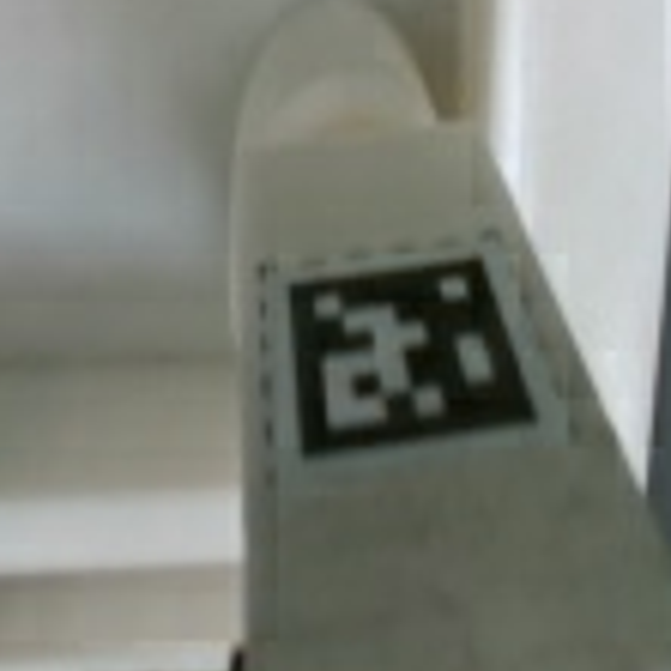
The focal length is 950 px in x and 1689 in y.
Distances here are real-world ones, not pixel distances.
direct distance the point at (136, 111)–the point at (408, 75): 4.3 centimeters.
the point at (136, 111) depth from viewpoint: 15.2 centimeters.
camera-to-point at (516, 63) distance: 12.6 centimeters.
